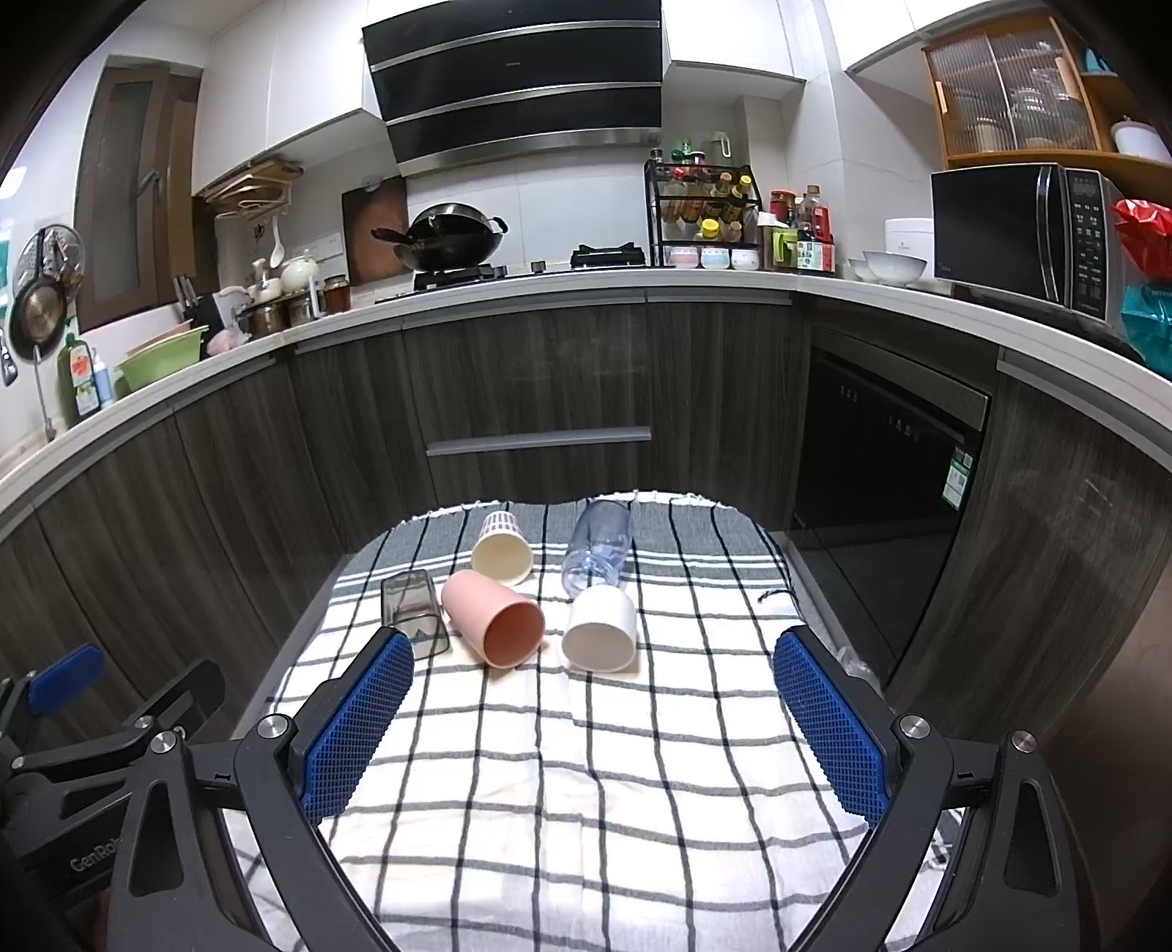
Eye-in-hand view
1. Based on the photo, is the white cup at 600,633 too wide to grip with fingers that open to 0.041 m?
Yep.
2. Please state how far the soft checked cloth at 543,805 has to travel left/right, up/down and forward/back, in directions relative to the camera, to get to the pink cup at 514,633. (Unit: meters)
Left 0.041 m, up 0.099 m, forward 0.150 m.
3. Where the soft checked cloth at 543,805 currently is, that's where the white cup at 600,633 should go; what's the move in the camera's left/right, up/down and forward/back directions? (Unit: meters)
Left 0.044 m, down 0.114 m, back 0.103 m.
